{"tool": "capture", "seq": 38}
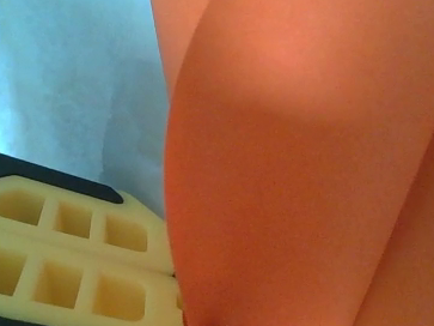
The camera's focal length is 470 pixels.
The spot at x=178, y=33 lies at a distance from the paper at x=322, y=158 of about 0.041 metres.
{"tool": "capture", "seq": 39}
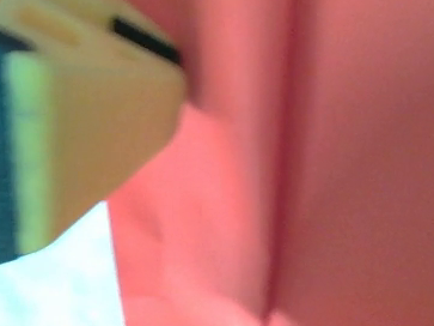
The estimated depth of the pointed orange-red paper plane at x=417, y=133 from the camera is 0.079 metres.
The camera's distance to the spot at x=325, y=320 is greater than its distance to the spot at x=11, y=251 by 0.021 metres.
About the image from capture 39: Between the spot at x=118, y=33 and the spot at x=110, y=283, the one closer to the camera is the spot at x=118, y=33.
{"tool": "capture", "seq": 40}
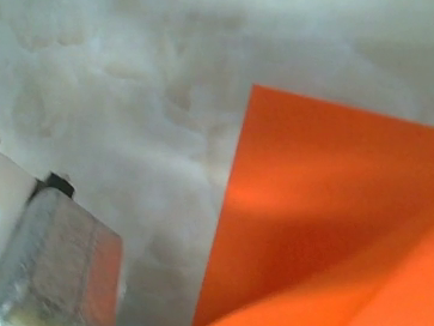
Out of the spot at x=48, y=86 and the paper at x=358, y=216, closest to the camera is the paper at x=358, y=216.
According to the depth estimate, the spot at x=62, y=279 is 0.100 metres from the camera.
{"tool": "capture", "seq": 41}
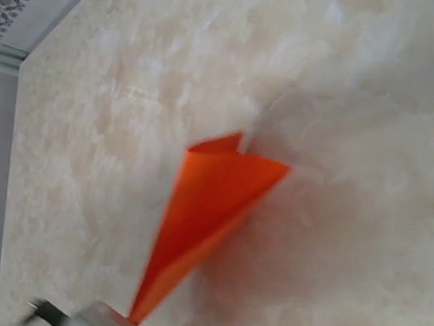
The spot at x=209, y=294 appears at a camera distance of 0.347 metres.
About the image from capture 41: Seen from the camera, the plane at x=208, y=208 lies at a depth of 0.293 metres.
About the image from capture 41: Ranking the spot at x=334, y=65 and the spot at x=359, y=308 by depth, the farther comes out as the spot at x=334, y=65.
